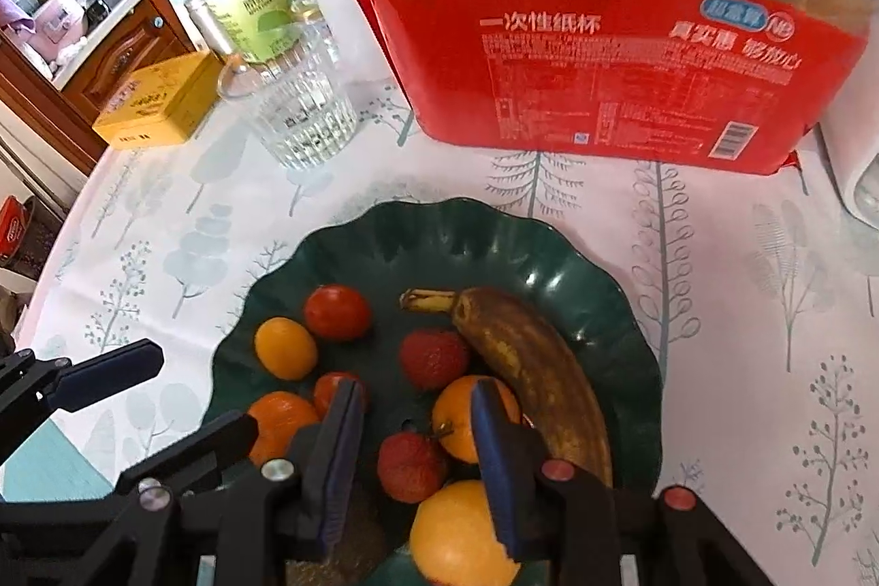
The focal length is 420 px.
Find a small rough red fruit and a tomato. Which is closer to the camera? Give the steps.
Small rough red fruit: at (434, 359), depth: about 19.0 cm
Tomato: at (336, 313), depth: about 21.6 cm
Comparison: 19.0 < 21.6
Closer: small rough red fruit
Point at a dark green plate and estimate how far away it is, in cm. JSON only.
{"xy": [449, 246], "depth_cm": 23.1}
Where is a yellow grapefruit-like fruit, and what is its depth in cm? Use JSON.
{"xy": [457, 552], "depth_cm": 13.7}
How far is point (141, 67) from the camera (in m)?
1.05
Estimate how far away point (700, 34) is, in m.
0.13
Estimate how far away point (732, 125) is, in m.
0.18
